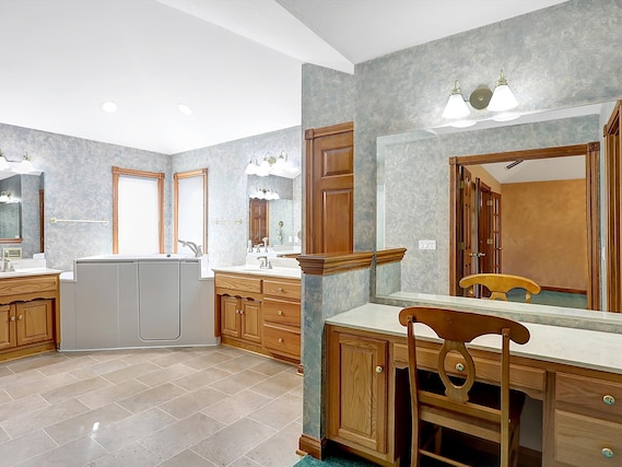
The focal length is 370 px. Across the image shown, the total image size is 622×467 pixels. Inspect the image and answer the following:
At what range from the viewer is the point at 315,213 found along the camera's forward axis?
3.29 m

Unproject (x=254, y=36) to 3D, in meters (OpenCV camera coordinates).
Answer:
(-0.42, -1.47, 2.72)

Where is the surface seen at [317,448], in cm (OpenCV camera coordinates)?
(4, 121, 206)

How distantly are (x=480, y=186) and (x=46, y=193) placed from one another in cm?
460

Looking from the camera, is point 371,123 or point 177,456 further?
point 371,123

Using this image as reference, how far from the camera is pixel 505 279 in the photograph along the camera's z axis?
223 cm

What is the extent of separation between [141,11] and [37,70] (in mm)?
1329

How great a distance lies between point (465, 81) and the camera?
2227 millimetres

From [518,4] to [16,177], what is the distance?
16.1 ft

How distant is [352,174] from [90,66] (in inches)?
105

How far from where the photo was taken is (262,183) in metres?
4.32

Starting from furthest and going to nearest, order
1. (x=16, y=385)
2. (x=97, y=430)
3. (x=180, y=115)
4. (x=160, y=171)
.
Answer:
1. (x=160, y=171)
2. (x=180, y=115)
3. (x=16, y=385)
4. (x=97, y=430)

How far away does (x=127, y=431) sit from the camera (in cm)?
231

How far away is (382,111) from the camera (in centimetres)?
255

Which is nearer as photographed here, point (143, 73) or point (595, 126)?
point (595, 126)

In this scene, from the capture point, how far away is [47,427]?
7.67 feet

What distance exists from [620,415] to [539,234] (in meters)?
1.08

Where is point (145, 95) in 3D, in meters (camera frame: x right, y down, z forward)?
(-1.78, -1.49, 3.91)

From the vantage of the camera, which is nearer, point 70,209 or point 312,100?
point 312,100

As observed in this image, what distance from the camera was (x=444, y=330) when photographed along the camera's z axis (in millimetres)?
1530

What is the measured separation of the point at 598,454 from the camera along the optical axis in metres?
1.40

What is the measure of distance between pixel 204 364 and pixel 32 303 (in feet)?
6.35

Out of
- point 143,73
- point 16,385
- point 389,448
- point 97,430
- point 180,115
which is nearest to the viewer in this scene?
point 389,448
